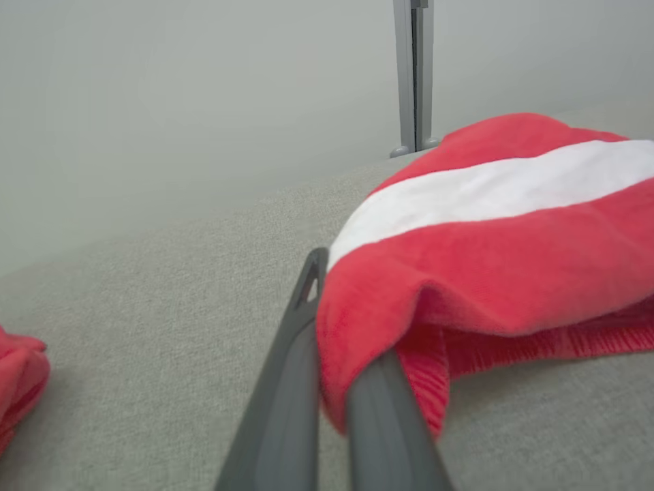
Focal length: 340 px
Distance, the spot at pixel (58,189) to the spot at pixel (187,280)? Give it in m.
Approximately 0.494 m.

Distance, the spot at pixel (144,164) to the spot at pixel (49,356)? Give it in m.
Approximately 0.431 m.

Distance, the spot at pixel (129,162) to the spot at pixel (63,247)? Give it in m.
Approximately 0.231 m.

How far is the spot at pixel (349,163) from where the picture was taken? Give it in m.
Looks like 0.639 m.

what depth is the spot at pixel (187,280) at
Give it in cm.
Approximately 25.3 cm.

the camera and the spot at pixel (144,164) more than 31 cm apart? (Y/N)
Y.

